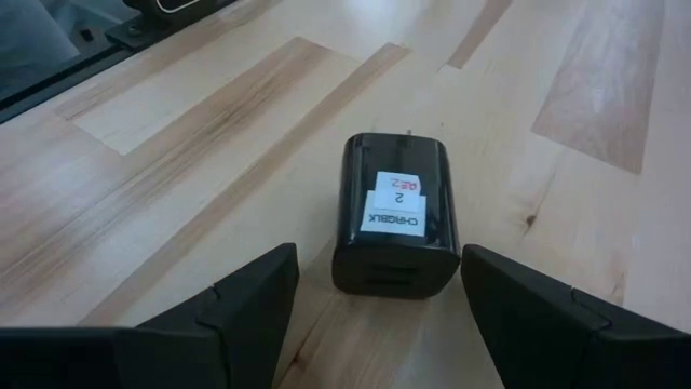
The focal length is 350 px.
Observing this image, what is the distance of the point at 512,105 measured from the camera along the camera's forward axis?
0.167m

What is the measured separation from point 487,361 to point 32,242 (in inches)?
5.74

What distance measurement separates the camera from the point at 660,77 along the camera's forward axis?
189 millimetres

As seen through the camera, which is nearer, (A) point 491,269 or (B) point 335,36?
(A) point 491,269

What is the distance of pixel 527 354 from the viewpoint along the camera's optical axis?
0.246 ft

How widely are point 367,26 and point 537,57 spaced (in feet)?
0.316

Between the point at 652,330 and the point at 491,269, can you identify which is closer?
the point at 652,330

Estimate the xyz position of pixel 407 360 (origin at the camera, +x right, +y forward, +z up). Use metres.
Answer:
(0.017, 0.099, -0.046)

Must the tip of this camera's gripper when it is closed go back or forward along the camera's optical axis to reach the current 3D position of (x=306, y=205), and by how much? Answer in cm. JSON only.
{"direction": "forward", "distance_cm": 1.8}

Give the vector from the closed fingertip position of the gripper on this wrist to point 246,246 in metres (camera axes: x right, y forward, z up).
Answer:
(-0.044, 0.007, 0.002)

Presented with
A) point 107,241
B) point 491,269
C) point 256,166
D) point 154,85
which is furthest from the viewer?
point 154,85

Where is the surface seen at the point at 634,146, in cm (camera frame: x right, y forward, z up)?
(12.8, 15.6, 2.3)

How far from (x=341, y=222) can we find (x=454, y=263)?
0.098ft

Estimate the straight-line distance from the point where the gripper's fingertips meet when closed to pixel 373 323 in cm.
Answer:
2.0

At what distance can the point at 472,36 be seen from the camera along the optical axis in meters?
0.203

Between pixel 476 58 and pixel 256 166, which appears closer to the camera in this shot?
pixel 256 166

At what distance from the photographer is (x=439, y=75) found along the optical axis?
0.178 metres

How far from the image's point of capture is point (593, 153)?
0.151 metres

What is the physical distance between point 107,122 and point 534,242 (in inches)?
6.87

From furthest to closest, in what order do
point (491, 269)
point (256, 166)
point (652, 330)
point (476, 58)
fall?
point (476, 58)
point (256, 166)
point (491, 269)
point (652, 330)

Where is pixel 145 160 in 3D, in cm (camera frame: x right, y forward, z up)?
(-7.8, 13.5, 1.4)

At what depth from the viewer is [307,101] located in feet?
0.527

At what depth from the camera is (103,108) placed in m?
0.151

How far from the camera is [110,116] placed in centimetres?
14.9

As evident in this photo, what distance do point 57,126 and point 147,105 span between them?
3.5cm

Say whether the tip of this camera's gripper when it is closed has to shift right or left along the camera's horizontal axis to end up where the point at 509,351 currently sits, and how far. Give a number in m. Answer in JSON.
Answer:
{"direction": "right", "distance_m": 0.027}

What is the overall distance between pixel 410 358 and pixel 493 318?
0.026 m
